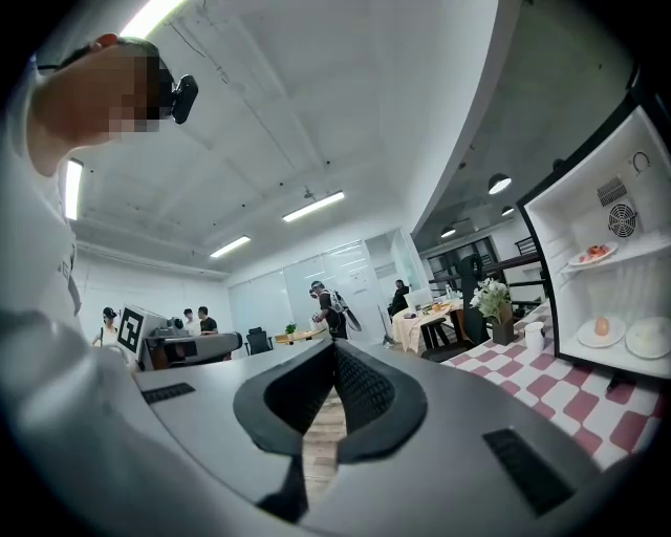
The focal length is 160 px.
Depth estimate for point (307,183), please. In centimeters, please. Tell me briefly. Point (307,183) sits 323.0 centimeters from the camera.
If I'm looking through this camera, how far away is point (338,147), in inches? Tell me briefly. In camera coordinates, point (338,147) has a depth of 101.3 inches.
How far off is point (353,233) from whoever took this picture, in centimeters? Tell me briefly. The camera sees point (353,233) at a depth of 367.4 centimeters.
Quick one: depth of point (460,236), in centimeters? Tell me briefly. Point (460,236) is at a depth of 473.1 centimeters.
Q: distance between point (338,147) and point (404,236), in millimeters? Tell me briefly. The estimated distance from point (404,236) to point (338,147) is 2304 millimeters.
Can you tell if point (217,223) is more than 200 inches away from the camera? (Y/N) N
